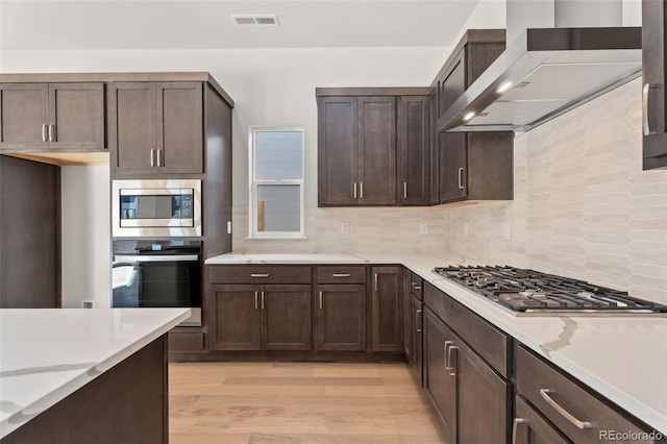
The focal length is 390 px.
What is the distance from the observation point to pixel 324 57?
4008 mm

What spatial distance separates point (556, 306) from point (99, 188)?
4.13 meters

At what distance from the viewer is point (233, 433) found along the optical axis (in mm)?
2281

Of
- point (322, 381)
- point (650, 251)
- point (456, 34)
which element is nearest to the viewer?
point (650, 251)

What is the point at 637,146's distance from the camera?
5.19ft

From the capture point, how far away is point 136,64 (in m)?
4.06

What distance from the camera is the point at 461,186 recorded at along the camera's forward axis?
2.73 m

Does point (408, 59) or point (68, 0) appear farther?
point (408, 59)

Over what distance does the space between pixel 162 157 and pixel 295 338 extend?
6.36 ft

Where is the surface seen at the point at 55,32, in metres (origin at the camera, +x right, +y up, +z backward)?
(-2.65, 1.80, -3.69)

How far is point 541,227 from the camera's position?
2.31 metres

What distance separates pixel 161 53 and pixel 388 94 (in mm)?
2417

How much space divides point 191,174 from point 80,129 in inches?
40.3

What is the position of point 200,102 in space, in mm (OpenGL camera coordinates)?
(-1147, 1030, -3344)

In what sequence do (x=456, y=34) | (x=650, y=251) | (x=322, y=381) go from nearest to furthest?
1. (x=650, y=251)
2. (x=322, y=381)
3. (x=456, y=34)

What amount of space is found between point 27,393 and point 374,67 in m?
3.94

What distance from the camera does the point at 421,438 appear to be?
2219mm

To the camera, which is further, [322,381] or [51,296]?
[51,296]

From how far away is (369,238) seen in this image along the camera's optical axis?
4008 mm

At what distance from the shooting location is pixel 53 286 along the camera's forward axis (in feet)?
12.8

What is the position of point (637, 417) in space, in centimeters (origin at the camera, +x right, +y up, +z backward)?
(56, -36, -71)

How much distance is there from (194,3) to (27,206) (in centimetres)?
242

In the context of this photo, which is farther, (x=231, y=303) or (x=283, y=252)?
(x=283, y=252)
